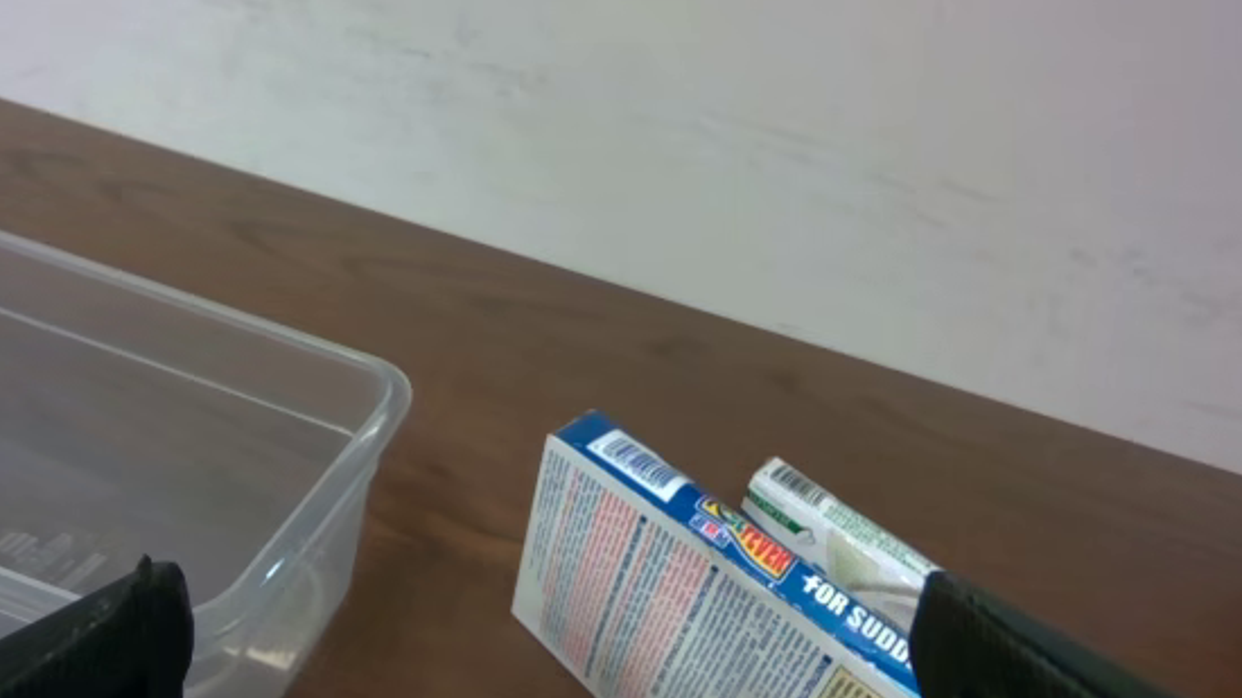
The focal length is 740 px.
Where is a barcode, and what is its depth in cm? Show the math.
Pixel: (624, 452)
Edge pixels: (602, 438), (679, 489)
Span in pixels = √((679 − 602)² + (489 − 438)²) = 92 px
Actual span ≈ 3.2 cm
Depth = focal length × actual span ÷ span in pixels = 740 × 3.2 ÷ 92 = 25.7 cm
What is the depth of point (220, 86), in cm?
60.8
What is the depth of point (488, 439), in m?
0.40
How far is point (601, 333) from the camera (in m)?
0.54
